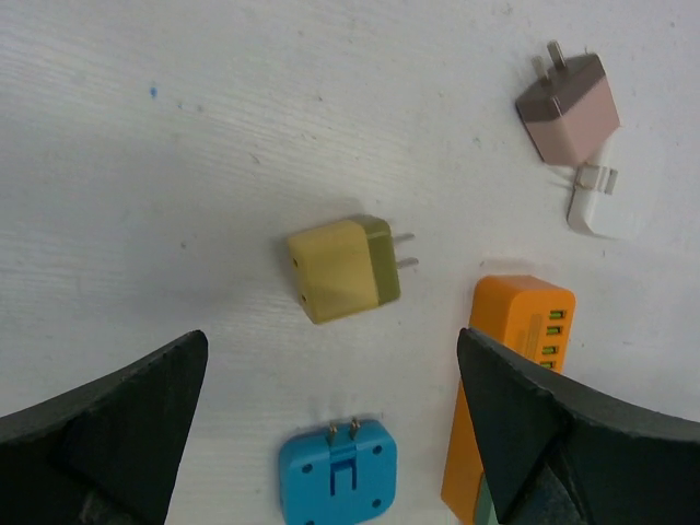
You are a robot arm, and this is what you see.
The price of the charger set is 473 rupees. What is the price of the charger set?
The charger set costs 473 rupees.

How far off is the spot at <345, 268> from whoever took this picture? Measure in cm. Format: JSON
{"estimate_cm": 18.8}

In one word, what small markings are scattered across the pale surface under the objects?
Specks

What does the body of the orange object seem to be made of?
Hard plastic

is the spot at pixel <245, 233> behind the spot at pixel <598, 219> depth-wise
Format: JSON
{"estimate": false}

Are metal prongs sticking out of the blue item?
Yes, metal prongs stick out of the blue item.

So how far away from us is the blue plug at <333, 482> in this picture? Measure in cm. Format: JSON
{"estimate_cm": 22.8}

